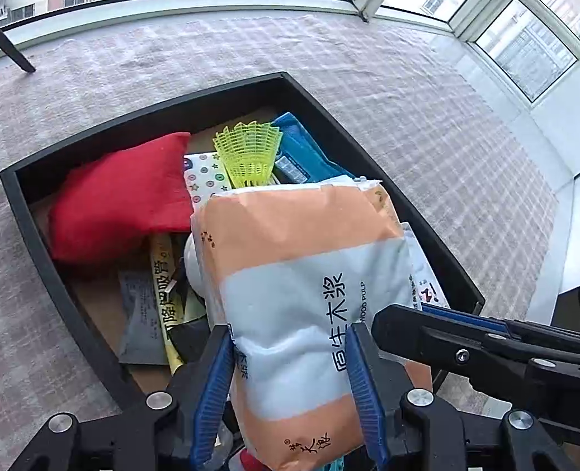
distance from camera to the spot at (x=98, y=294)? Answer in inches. 8.9 inches
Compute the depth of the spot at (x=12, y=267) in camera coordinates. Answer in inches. 8.1 inches
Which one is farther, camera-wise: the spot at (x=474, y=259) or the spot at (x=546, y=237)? The spot at (x=546, y=237)
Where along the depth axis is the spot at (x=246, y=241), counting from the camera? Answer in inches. 4.3 inches
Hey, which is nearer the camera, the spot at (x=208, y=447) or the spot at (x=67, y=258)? The spot at (x=208, y=447)
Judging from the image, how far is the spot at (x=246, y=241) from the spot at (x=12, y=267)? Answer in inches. 9.0 inches
